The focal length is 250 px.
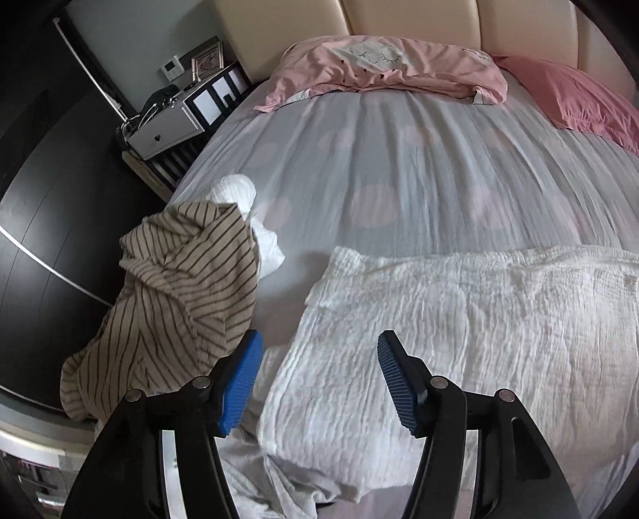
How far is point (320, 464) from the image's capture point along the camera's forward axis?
0.153 m

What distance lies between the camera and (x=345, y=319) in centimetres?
21.7

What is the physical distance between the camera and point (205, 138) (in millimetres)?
728

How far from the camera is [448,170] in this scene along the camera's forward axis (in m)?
0.291

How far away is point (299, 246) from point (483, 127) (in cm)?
39.3

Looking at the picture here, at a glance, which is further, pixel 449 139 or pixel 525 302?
pixel 449 139

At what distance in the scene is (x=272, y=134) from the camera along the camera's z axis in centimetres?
46.9

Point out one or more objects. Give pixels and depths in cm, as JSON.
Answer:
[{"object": "striped beige garment", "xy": [171, 304], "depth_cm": 21.9}, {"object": "nightstand", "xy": [167, 128], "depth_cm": 67.5}, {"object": "white crinkled garment", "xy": [459, 327], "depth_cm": 18.3}, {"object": "bed", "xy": [399, 159], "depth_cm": 32.4}]

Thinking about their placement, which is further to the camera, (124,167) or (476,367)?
(124,167)

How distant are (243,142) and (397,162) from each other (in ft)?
1.204

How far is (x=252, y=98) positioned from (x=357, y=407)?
88.3 centimetres

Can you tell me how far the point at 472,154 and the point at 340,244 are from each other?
255 mm

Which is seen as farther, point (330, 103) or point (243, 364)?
point (330, 103)

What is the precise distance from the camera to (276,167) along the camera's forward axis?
0.401m

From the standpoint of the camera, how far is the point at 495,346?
16.7 cm

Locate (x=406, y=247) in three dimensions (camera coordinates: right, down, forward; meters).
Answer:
(0.096, -0.027, 0.260)

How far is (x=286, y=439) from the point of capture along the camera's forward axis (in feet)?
0.527

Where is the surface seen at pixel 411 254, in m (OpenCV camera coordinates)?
(0.100, -0.019, 0.254)
